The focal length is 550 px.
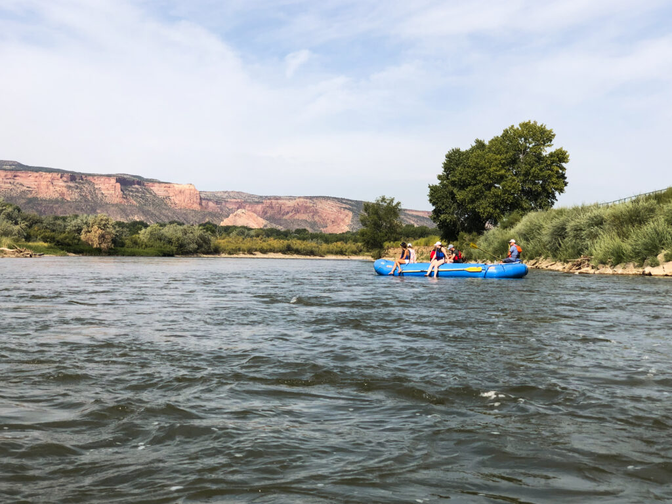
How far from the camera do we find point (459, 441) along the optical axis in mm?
3730

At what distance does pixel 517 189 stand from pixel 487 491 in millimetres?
46435

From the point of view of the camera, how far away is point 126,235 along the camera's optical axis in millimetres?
75812

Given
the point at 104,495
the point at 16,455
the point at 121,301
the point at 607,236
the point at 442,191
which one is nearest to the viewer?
the point at 104,495

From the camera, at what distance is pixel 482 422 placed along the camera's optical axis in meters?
4.13

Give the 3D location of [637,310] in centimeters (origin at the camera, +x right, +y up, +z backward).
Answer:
(606, -117, -1113)

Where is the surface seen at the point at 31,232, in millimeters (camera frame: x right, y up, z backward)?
(-34211, 2173, -62156)

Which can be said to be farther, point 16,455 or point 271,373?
point 271,373

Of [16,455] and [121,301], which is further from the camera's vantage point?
[121,301]

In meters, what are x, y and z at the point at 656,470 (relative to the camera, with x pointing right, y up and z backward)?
(1.86, -1.27, -3.22)

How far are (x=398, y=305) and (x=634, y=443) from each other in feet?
29.9

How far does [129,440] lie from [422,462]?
6.37 feet

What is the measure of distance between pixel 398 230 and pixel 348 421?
71.5m

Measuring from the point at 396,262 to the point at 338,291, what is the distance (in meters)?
8.92

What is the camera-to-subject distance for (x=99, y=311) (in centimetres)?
1095

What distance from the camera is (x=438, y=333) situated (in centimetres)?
848

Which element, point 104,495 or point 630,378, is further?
point 630,378

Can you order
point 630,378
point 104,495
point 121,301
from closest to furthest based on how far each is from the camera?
point 104,495
point 630,378
point 121,301

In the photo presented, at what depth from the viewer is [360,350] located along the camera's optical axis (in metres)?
7.15

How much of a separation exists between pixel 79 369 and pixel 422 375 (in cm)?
355

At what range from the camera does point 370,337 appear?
820cm

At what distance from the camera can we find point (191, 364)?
239 inches

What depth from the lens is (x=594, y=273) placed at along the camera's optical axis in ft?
82.8
